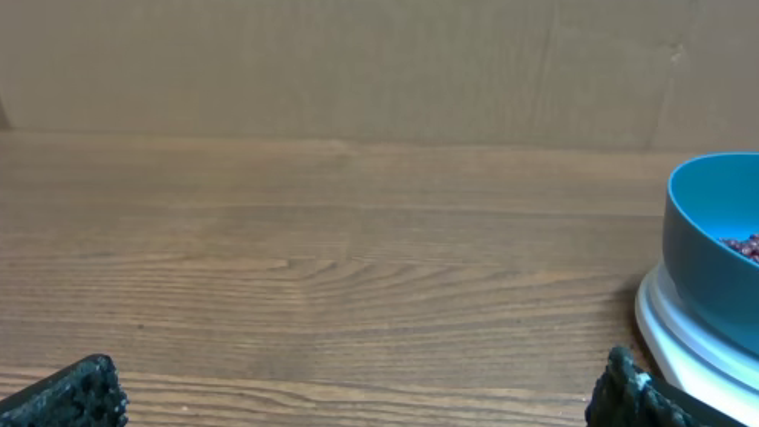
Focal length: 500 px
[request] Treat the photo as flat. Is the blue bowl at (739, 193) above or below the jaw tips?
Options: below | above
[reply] above
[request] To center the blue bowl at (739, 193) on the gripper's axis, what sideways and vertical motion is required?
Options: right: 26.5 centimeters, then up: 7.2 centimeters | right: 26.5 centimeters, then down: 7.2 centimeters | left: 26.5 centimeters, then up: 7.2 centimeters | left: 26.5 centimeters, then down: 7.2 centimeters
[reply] right: 26.5 centimeters, then down: 7.2 centimeters
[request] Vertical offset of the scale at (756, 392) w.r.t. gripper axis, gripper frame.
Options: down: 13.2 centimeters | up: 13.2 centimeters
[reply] down: 13.2 centimeters
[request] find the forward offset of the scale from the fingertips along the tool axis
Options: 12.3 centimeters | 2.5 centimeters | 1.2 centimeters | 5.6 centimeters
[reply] 12.3 centimeters
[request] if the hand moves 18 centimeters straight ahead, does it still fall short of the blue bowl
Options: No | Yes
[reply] Yes
